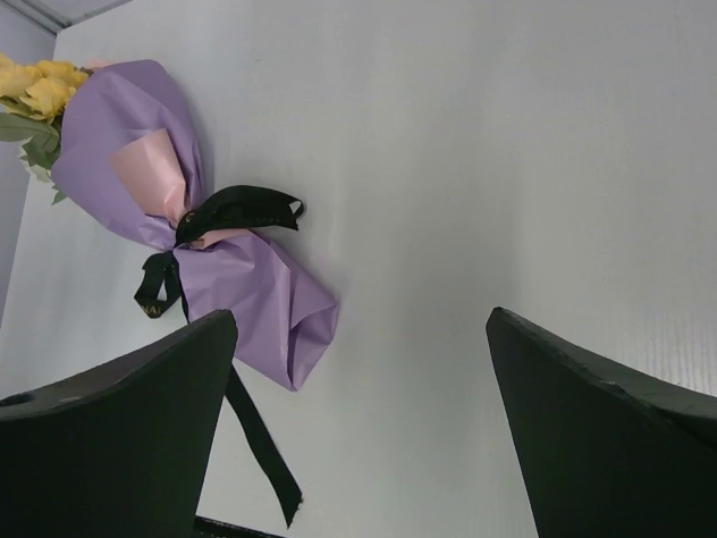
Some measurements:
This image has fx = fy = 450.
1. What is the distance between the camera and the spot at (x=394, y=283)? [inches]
approx. 16.2 in
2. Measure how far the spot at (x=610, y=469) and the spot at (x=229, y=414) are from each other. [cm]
approx. 44.2 cm
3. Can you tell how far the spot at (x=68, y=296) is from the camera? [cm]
approx. 61.6 cm
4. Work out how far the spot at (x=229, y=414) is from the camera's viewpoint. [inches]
approx. 18.2 in
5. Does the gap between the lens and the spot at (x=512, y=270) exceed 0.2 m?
yes
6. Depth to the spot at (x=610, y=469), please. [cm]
approx. 7.6 cm
